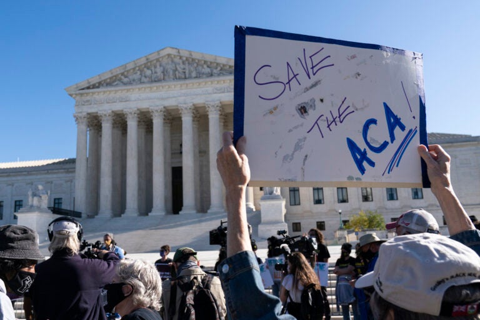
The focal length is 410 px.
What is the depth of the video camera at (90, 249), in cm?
564.6
